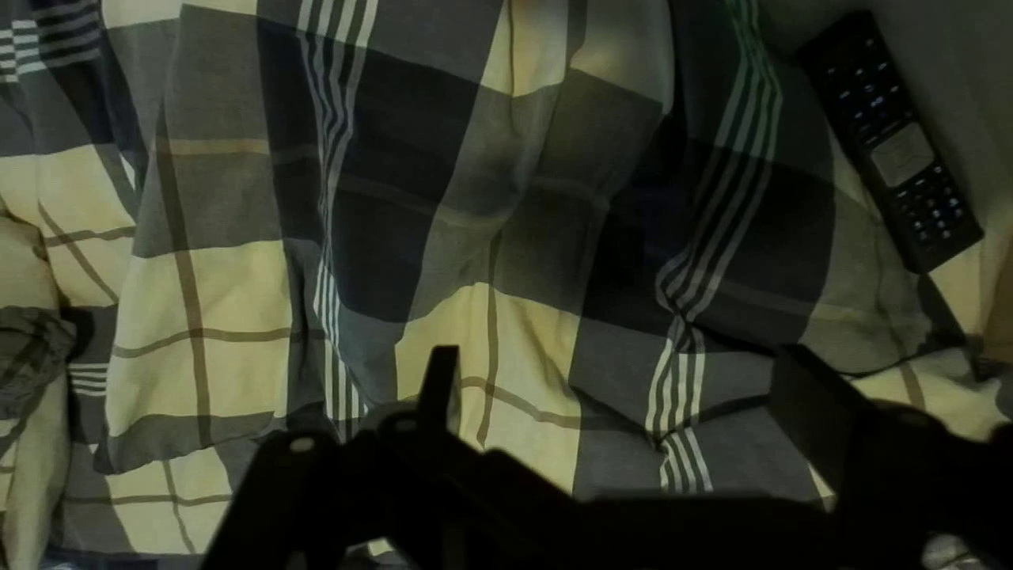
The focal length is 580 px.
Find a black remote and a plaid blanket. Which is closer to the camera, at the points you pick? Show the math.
Black remote: at (845, 58), depth: about 37.0 cm
Plaid blanket: at (328, 184), depth: about 32.6 cm
Depths: 32.6 < 37.0
Answer: plaid blanket
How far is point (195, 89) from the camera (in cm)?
32.0
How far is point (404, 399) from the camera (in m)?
0.399
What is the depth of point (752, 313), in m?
0.351
